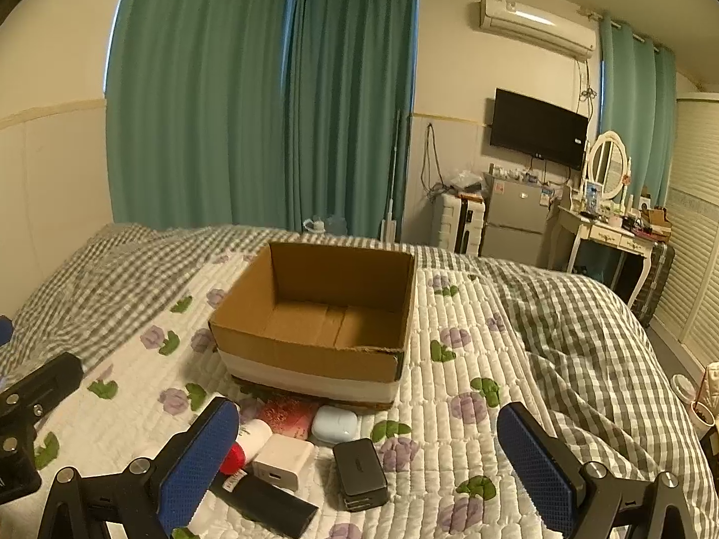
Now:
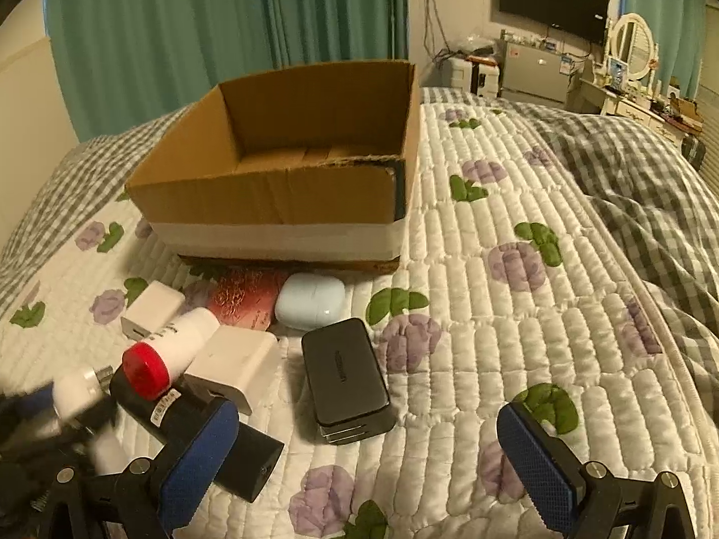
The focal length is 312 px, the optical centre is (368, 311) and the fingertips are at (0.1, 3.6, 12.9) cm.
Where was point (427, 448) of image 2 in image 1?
[407, 512]
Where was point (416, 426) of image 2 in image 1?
[400, 501]
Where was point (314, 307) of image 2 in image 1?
[339, 429]
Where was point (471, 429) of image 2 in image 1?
[434, 501]
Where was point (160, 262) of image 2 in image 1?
[214, 376]
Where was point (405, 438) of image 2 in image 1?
[394, 508]
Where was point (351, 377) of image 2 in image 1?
[365, 470]
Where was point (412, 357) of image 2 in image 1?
[399, 462]
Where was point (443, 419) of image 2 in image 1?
[417, 497]
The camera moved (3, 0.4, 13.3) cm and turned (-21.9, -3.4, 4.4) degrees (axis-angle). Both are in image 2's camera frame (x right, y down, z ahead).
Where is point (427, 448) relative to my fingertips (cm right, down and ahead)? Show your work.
Match in image 1: (407, 512)
Lens distortion: too large to triangulate
Estimated depth ≈ 15.8 cm
Right of the camera ≈ 3.2 cm
Down from the camera ≈ 7.6 cm
Offset = (right, down, depth) - fingertips = (3.2, 7.6, 15.8) - (0.1, 3.6, 12.9) = (3.1, 4.0, 2.9) cm
Would closing now pinch that exact spot? no
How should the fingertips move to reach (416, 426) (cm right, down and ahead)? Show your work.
Match in image 1: (400, 501)
Lens distortion: too large to triangulate
Estimated depth ≈ 17.0 cm
Right of the camera ≈ 2.7 cm
Down from the camera ≈ 6.7 cm
Offset = (right, down, depth) - fingertips = (2.7, 6.7, 17.0) - (0.1, 3.6, 12.9) = (2.6, 3.1, 4.1) cm
Would closing now pinch that exact spot? no
